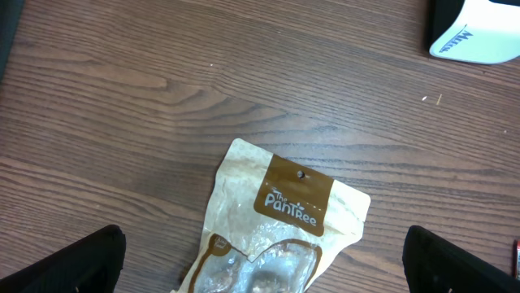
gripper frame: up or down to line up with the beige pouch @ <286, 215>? Down.
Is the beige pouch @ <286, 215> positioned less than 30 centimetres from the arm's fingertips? Yes.
